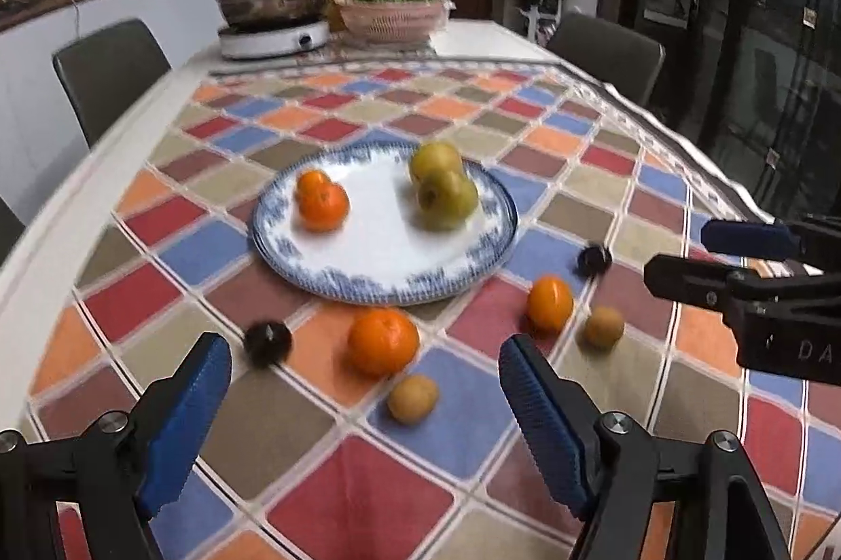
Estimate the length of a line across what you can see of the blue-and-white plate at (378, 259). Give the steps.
True span ~ 21.3 cm
Edges: (251, 223), (517, 223)
Apparent span = 517 - 251 = 266 px
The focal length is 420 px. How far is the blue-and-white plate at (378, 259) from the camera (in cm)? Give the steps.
Depth = focal length * true span / apparent span = 420 * 21.3 / 266 = 33.6 cm
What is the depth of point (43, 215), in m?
0.374
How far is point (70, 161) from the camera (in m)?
1.043
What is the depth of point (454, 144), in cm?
46.1
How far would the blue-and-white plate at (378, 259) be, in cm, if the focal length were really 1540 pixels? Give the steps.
Depth = focal length * true span / apparent span = 1540 * 21.3 / 266 = 123.3 cm
